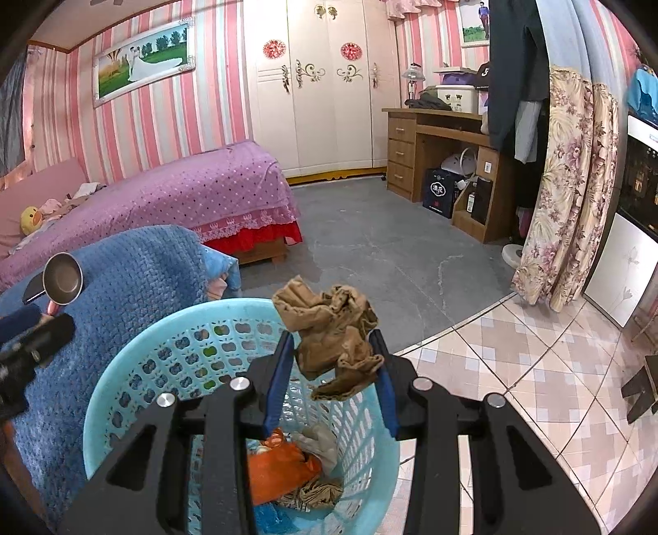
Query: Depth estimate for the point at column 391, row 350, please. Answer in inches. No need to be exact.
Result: That's 30 in.
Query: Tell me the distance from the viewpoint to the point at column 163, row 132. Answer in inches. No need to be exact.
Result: Depth: 81 in.
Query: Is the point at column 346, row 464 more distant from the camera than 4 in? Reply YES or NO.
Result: YES
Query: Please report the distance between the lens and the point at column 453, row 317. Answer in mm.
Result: Somewhere near 857 mm.
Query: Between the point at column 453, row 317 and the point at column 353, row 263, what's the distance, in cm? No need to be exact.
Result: That's roughly 53 cm.
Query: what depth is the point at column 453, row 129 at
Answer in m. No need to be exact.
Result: It's 1.21 m away.
